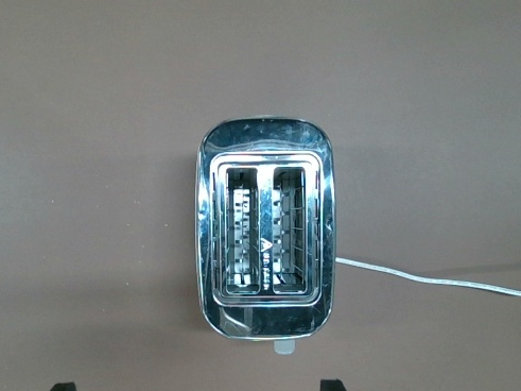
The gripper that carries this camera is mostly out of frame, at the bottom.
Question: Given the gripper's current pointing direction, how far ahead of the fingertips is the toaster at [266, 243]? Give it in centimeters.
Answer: about 29.9 centimeters

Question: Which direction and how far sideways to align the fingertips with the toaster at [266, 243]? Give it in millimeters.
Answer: right by 59 millimeters

